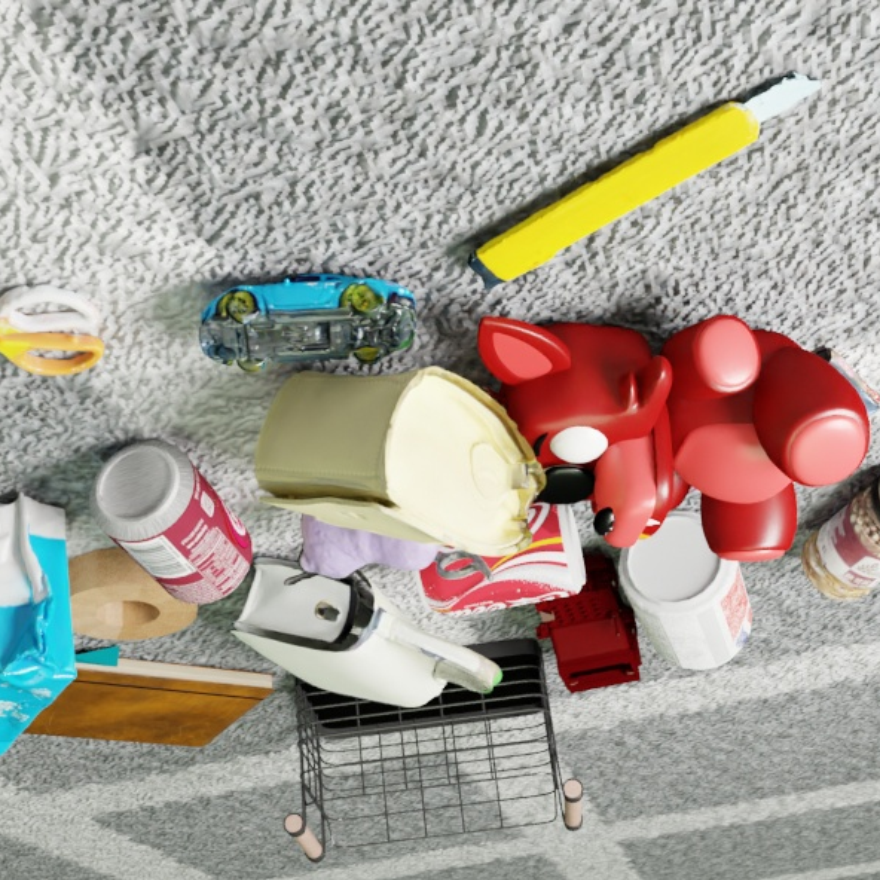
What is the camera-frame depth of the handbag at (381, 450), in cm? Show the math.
Edge pixels: (263, 422), (543, 478)
True size across the view ≈ 14.8 cm
Size in pixels = sqrt((543 - 263)^2 + (478 - 422)^2) = 286 px
Focal length ≈ 1360 px
Depth = focal length * true size / size in pixels = 1360 * 14.8 / 286 = 70.4 cm
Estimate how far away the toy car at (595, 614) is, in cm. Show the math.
Edge pixels: (588, 552), (588, 689)
True size across the view ≈ 10.3 cm
Size in pixels = 689 - 552 = 137 px
Depth = focal length * true size / size in pixels = 1360 * 10.3 / 137 = 102.2 cm
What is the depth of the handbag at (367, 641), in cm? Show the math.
Edge pixels: (245, 600), (498, 683)
True size across the view ≈ 18.4 cm
Size in pixels = sqrt((498 - 245)^2 + (683 - 600)^2) = 266 px
Depth = focal length * true size / size in pixels = 1360 * 18.4 / 266 = 94.1 cm
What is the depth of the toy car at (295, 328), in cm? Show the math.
Edge pixels: (200, 328), (417, 313)
True size across the view ≈ 10.5 cm
Size in pixels = sqrt((417 - 200)^2 + (328 - 313)^2) = 218 px
Depth = focal length * true size / size in pixels = 1360 * 10.5 / 218 = 65.5 cm
